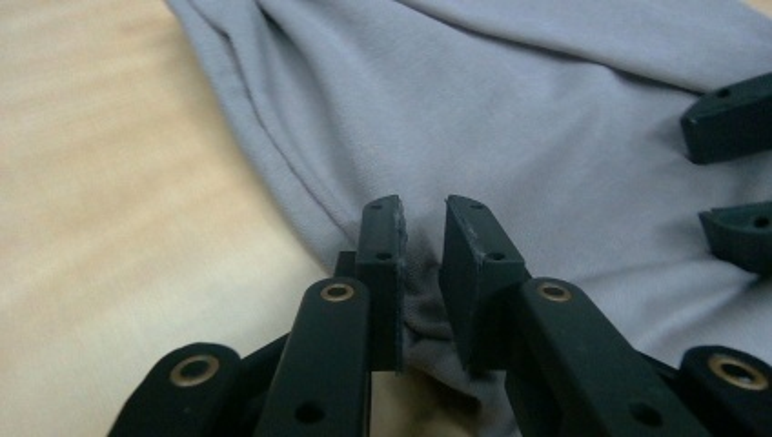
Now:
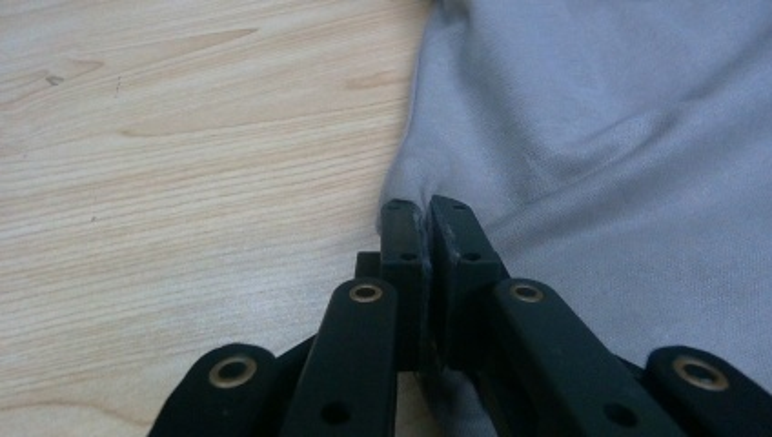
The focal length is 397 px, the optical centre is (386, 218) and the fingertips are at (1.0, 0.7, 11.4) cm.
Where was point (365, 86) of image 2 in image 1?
[139, 26]
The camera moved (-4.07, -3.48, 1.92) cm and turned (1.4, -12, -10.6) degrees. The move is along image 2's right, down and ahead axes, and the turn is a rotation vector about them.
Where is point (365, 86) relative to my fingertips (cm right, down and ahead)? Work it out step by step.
In image 1: (139, 26)
Lens distortion: small
Without the rotation = (139, 26) rotated by (-1.4, 12, 10.6) degrees = (277, 24)
Disparity in x = 277 - 365 = -88 px
Pixels from centre = 277 - 386 = -109 px
Depth = (focal length * move right - pixels from centre * move ahead) / disparity = (397 * (-4.07) - (-109) * 1.92) / (-88) = (-1615.79 - (-209.28)) / (-88) = -1406.51 / (-88) = 16.0 cm
Right of the camera = (x - centre x) * depth / focal length = (365 - 386) * 16.0 / 397 = -0.8 cm
Down from the camera = (y - centre y) * depth / focal length = (86 - 218) * 16.0 / 397 = -5.3 cm
Offset = (right, down, depth) - fingertips = (-0.8, -5.3, 16.0) - (1.0, 0.7, 11.4) = (-1.8, -6.0, 4.6) cm
Is that point where the fingertips would close? no
